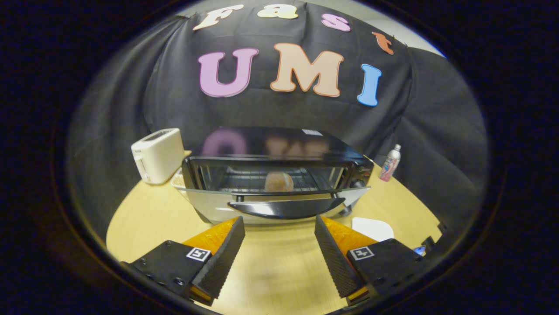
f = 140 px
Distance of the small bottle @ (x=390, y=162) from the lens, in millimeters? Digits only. 531
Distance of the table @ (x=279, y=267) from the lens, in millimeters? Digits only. 202
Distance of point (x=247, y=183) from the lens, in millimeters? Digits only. 374
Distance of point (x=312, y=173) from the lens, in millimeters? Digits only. 401
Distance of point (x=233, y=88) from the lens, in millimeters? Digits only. 541
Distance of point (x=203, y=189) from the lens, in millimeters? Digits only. 211
